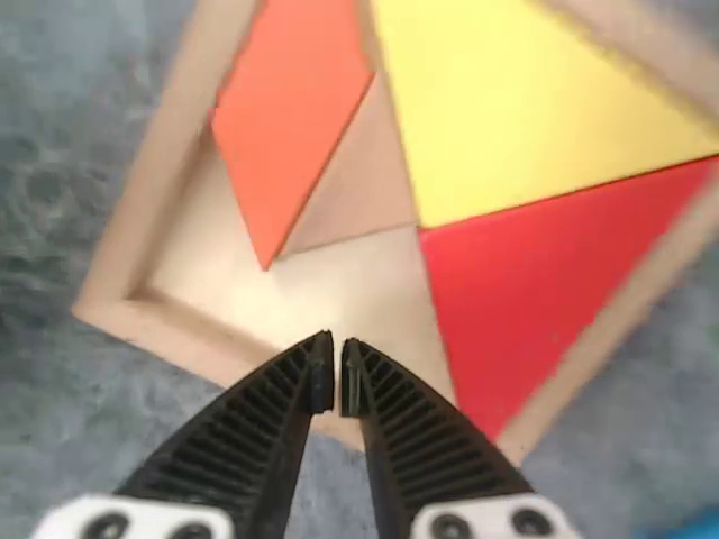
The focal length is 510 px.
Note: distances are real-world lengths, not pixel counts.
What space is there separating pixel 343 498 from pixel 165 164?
0.107m

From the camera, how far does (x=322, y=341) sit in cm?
11.6

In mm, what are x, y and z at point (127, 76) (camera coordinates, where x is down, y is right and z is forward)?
(-42, -53, 112)

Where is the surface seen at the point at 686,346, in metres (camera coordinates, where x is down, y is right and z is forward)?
(0.021, 0.086, 0.138)

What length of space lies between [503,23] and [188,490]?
10.4 centimetres

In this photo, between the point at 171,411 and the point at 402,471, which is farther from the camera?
the point at 171,411

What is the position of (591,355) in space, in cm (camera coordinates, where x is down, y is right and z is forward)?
(2.2, 5.6, 12.9)

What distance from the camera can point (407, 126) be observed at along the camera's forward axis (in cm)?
10.9

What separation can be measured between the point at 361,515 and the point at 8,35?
0.504 ft

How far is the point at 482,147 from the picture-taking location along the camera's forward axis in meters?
0.111

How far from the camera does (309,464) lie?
0.487ft

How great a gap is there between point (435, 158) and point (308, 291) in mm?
46

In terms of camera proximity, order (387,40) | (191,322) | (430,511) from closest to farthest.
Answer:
(430,511) < (387,40) < (191,322)

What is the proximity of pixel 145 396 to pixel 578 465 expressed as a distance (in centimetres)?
12.6

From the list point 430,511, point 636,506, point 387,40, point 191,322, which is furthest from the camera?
point 636,506

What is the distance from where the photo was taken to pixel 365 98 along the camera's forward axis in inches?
4.30

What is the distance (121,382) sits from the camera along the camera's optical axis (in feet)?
0.455

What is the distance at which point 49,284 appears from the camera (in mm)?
128

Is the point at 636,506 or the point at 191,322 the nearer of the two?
the point at 191,322

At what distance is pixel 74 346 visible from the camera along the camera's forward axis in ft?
0.442

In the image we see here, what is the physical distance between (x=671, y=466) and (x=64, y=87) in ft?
0.625

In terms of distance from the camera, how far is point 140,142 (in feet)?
0.382

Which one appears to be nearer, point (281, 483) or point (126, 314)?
point (281, 483)
